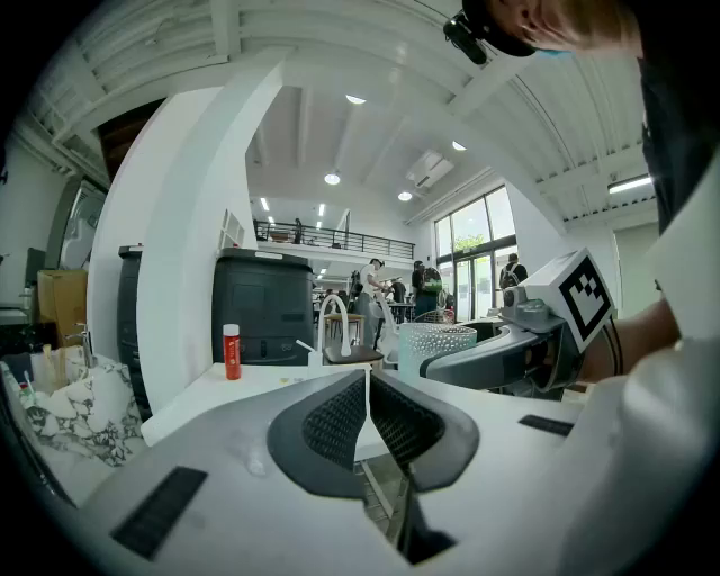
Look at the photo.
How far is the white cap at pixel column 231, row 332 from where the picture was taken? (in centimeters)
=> 53cm
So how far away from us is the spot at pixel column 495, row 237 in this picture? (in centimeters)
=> 439cm
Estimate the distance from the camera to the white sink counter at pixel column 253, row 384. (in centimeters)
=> 52cm
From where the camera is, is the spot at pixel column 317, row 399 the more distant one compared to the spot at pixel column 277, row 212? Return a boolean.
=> False
